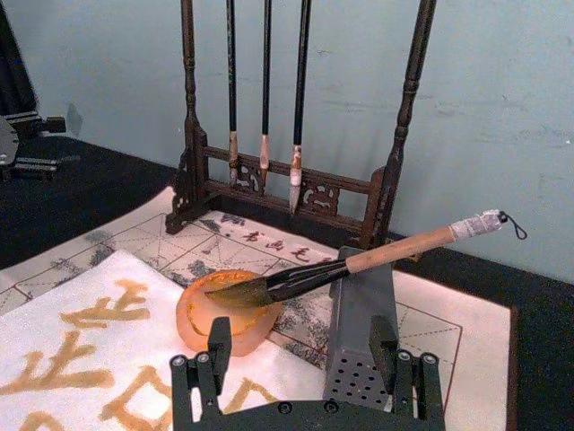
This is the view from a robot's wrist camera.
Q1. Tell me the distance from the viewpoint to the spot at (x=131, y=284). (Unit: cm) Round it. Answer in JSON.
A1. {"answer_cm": 36}

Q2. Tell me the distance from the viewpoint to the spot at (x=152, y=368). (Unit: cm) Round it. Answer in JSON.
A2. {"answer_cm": 28}

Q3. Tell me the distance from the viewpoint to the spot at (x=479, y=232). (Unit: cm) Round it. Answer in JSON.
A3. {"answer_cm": 24}

